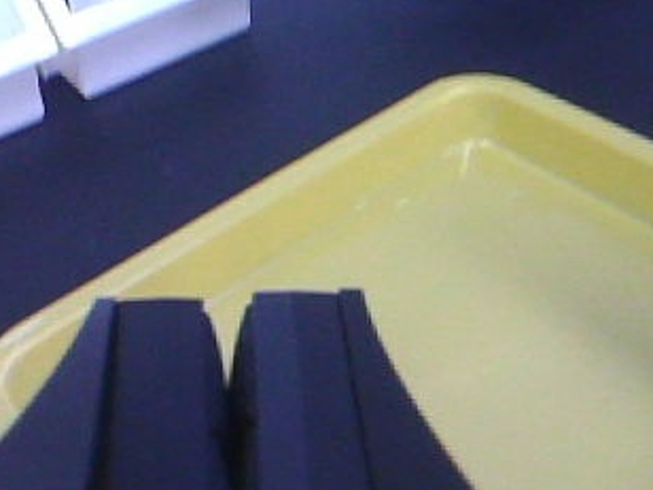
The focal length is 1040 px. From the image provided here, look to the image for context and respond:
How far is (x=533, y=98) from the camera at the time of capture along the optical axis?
56.7 cm

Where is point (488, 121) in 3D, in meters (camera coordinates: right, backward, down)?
(0.089, -0.580, -0.067)

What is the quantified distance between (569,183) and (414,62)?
0.495 feet

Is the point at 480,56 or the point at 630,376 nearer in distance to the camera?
the point at 630,376

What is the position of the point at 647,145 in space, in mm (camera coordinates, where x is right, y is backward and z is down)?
(155, -527, -50)

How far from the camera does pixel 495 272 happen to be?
51.3cm

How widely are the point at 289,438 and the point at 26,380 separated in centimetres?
37.7

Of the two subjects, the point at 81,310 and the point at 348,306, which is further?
the point at 81,310

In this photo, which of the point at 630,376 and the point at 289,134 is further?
the point at 289,134

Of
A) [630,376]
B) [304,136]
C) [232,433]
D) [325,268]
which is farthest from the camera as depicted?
[304,136]

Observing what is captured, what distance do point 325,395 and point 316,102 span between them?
0.543 metres

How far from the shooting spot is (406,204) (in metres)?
0.553

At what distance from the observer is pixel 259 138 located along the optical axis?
0.609m

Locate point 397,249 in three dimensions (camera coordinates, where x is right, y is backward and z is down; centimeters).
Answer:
(3.5, -52.9, 0.2)

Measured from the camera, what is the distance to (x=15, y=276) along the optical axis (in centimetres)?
53.4

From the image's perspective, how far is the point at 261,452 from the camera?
0.306ft

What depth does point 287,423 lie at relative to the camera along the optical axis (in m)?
0.097

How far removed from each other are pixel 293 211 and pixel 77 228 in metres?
0.124

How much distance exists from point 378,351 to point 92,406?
0.029m

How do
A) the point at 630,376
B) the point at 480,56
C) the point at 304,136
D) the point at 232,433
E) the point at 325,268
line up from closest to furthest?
the point at 232,433 < the point at 630,376 < the point at 325,268 < the point at 304,136 < the point at 480,56

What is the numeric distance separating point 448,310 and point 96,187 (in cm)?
21.3

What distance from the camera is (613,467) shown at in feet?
1.402

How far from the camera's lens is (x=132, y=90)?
0.659 metres
